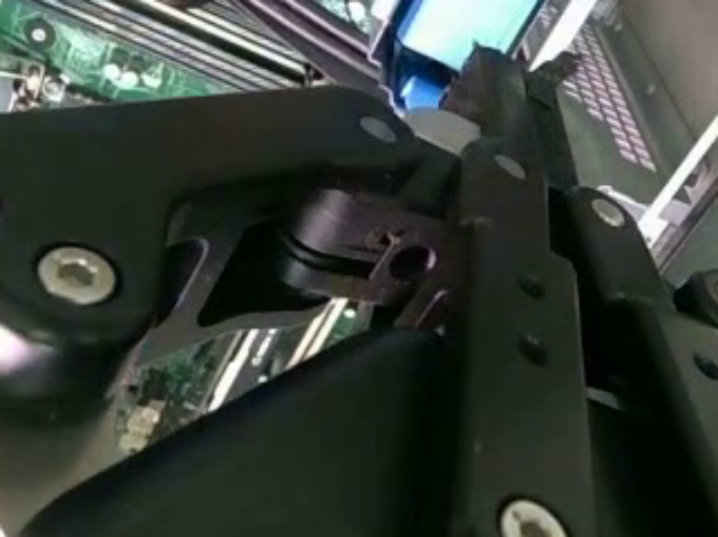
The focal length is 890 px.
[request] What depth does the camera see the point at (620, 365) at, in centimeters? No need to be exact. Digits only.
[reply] 10
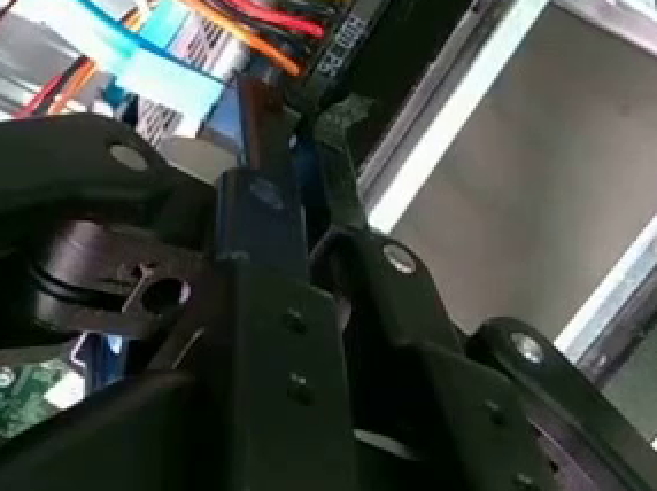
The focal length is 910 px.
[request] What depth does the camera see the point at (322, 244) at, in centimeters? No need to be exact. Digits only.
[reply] 13
